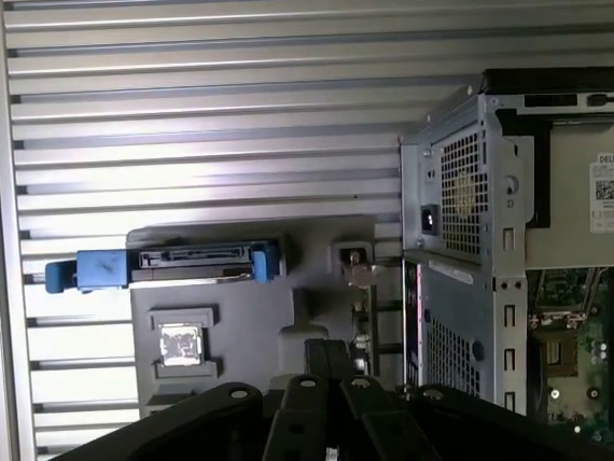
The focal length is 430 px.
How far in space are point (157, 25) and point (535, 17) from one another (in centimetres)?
33.2

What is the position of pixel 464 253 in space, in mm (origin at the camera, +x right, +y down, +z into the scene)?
(101, 15, 275)

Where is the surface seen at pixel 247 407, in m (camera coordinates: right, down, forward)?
(-0.015, 0.045, 0.107)

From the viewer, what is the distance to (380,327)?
0.383 m

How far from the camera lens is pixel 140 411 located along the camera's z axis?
0.371m

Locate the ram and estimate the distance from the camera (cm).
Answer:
(362,319), 30.9 cm

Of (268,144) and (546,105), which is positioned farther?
(268,144)

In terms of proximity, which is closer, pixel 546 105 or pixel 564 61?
pixel 546 105

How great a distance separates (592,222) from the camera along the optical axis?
227 millimetres

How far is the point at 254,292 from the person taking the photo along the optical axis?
369 mm

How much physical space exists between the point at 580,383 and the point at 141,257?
0.386 metres

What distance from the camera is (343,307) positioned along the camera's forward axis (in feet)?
1.227

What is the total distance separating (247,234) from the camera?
14.77 inches

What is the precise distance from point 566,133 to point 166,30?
32.0 centimetres

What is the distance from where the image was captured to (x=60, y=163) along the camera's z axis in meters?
0.369

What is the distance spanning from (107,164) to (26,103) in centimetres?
8.8

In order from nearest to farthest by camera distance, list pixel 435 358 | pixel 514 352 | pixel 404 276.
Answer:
pixel 514 352 → pixel 435 358 → pixel 404 276

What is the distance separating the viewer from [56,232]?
371mm
